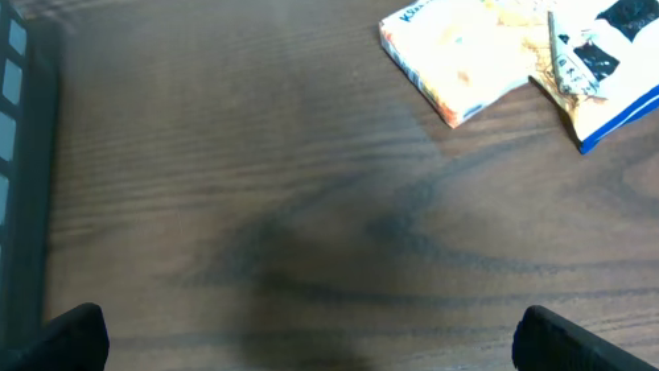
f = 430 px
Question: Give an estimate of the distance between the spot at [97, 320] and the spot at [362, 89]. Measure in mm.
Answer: 207 millimeters

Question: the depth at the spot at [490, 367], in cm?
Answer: 20.7 centimeters

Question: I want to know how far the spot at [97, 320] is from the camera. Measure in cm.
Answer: 9.1 centimeters

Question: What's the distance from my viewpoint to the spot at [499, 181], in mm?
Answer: 236 millimeters

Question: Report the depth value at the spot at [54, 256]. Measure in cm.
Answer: 25.0 centimeters

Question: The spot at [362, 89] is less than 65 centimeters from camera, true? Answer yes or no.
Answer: yes

